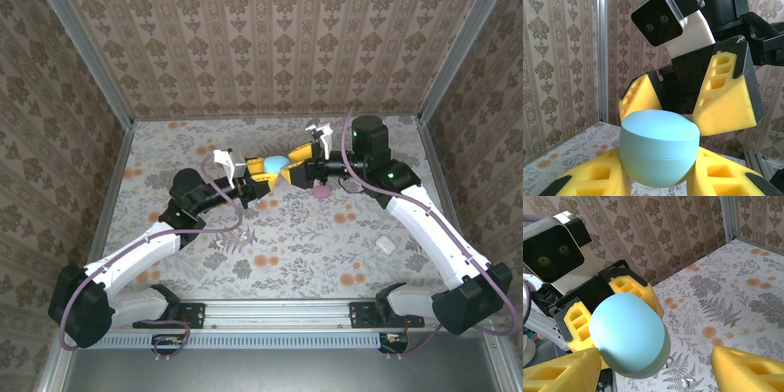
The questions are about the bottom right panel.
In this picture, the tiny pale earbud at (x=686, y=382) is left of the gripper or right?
Right
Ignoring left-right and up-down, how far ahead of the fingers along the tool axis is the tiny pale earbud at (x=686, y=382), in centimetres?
Roughly 19.2 cm
